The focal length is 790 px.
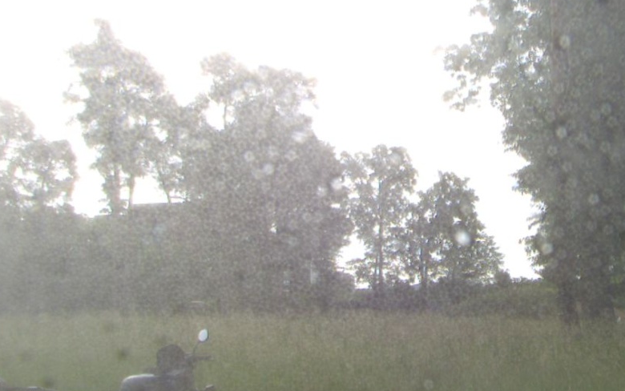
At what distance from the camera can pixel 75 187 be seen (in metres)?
76.4

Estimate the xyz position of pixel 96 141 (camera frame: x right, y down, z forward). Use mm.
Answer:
(-14636, -3363, 57099)

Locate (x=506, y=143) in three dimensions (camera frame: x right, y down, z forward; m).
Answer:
(7.20, -1.88, 28.95)

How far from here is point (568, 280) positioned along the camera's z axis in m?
21.0

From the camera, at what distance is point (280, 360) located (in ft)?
27.8

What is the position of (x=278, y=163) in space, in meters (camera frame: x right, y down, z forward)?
(-2.38, -2.16, 59.56)

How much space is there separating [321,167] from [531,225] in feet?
90.1

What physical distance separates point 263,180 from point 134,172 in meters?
8.88

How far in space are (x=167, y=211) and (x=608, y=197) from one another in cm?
5536

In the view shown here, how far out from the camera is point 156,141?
68553 mm

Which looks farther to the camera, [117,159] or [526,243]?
[117,159]

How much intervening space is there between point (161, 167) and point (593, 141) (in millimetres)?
45162

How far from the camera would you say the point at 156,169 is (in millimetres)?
61215

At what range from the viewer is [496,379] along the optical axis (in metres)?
7.67

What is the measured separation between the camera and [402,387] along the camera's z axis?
7586mm

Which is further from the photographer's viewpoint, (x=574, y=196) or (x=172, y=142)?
(x=172, y=142)

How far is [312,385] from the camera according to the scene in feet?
26.2

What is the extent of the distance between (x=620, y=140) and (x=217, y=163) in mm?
40500

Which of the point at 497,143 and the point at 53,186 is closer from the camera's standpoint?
the point at 497,143

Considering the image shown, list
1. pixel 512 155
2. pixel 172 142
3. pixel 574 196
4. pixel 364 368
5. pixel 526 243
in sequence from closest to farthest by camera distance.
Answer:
pixel 364 368, pixel 574 196, pixel 526 243, pixel 512 155, pixel 172 142

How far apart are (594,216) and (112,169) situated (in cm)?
4595

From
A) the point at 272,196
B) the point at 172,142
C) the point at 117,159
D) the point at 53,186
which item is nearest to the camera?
the point at 117,159

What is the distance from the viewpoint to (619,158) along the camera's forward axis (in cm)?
2056
